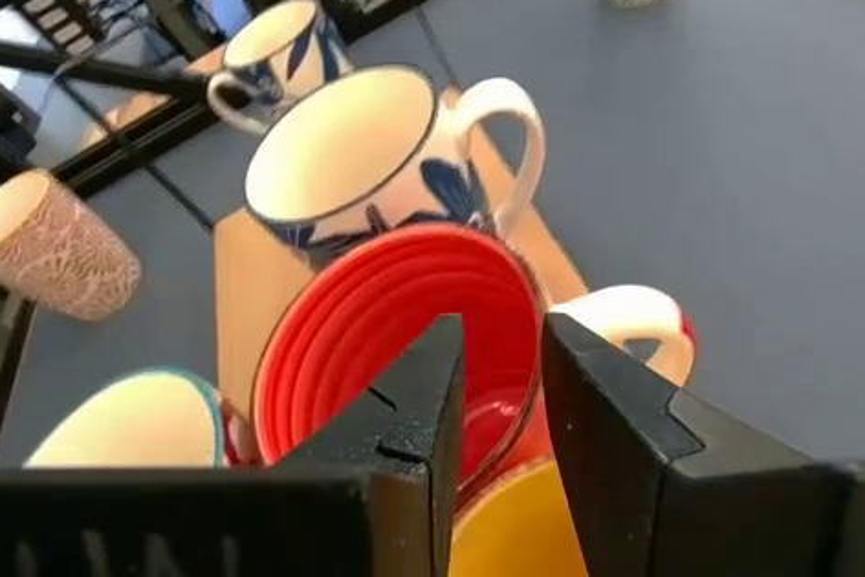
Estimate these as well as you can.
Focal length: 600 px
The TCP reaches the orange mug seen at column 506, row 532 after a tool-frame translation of 0.1cm to the left, 5.1cm down and 0.6cm forward.
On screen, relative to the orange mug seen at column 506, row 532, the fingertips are higher.
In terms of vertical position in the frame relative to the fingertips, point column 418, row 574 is further down.
